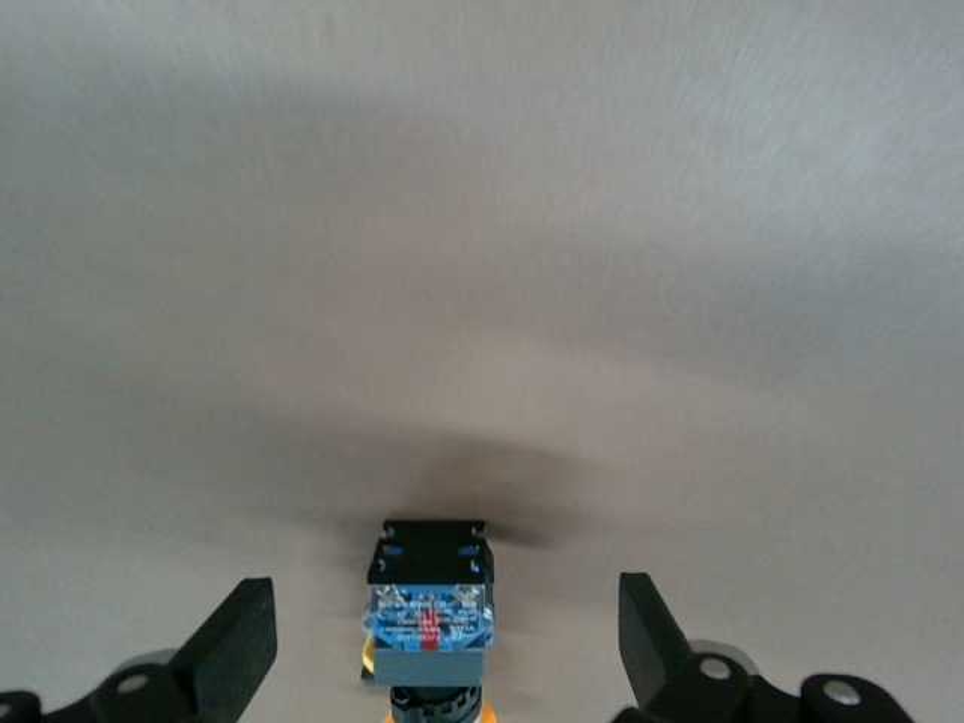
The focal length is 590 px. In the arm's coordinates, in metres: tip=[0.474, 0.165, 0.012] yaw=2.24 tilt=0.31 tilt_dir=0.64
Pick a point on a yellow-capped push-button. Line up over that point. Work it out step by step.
Yellow-capped push-button: pixel (428, 610)
Going straight down, the gripper lands at: (450, 588)
Offset right in the image ≈ -0.006 m
Offset up in the image ≈ -0.003 m
Image right, in the arm's axes = (cos(yaw), sin(yaw)) = (cos(2.24), sin(2.24)) = (-0.620, 0.784)
Image up, in the arm's axes = (-sin(yaw), cos(yaw)) = (-0.784, -0.620)
Move = offset right * image right + offset up * image up = -0.006 * (-0.620, 0.784) + (-0.003) * (-0.784, -0.620) = (0.006, -0.003) m
Target = tip + move = (0.474, 0.165) + (0.006, -0.003) = (0.480, 0.162) m
Length of the move = sqrt(0.006^2 + (-0.003)^2) = 0.007 m
Already lined up (within 0.02 m)? 0.007 < 0.02, so yes
